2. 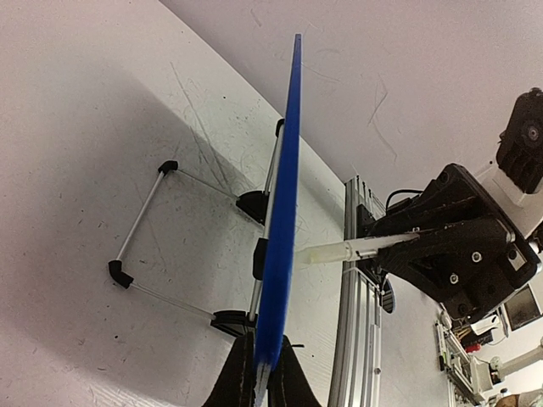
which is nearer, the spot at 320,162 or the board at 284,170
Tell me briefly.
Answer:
Closer: the board at 284,170
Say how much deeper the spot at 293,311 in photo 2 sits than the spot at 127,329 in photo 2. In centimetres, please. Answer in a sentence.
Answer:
The gap is 14.4 centimeters.
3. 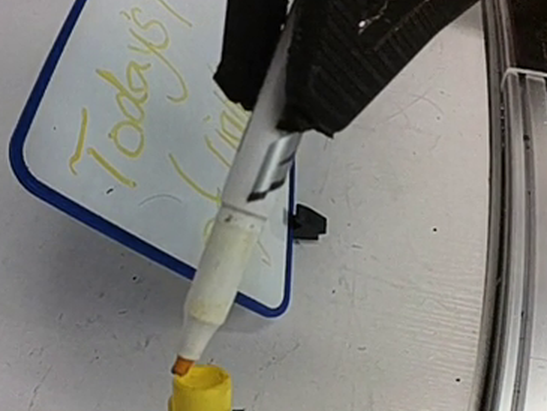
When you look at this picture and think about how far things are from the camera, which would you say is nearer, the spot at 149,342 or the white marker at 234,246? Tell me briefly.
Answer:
Closer: the white marker at 234,246
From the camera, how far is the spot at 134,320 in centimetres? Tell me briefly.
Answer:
Depth: 36.7 centimeters.
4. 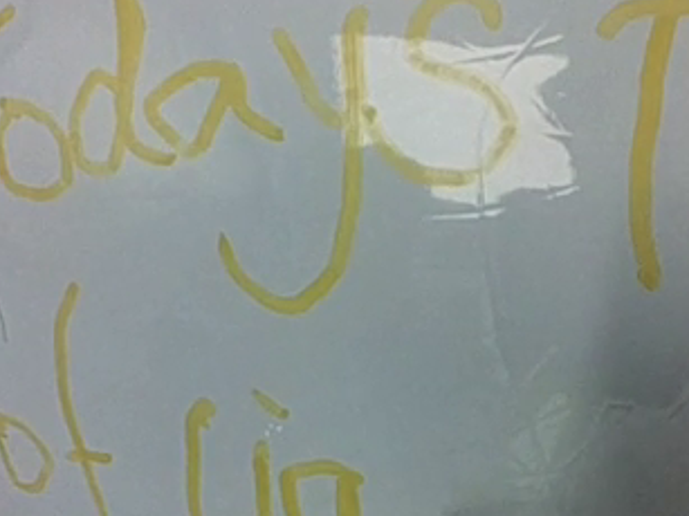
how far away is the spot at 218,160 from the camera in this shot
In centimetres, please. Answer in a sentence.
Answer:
It's about 14.3 centimeters away.
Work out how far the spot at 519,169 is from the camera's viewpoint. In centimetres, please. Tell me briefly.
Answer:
Roughly 12.5 centimeters.
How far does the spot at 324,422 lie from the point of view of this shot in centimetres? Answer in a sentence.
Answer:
I'd say 15.1 centimeters.
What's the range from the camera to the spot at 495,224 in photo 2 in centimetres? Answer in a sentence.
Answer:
I'd estimate 12.5 centimeters.
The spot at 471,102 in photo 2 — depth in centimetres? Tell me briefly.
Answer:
Maybe 52.3 centimeters.
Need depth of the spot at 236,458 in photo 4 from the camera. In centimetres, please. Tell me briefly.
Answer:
Roughly 16.1 centimeters.
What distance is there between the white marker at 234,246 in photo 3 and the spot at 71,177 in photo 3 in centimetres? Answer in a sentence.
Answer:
They're about 17.2 centimeters apart.
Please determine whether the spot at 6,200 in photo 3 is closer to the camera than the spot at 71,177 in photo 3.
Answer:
no
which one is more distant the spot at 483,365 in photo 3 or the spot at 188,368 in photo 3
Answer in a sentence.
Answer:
That would be the spot at 483,365 in photo 3.
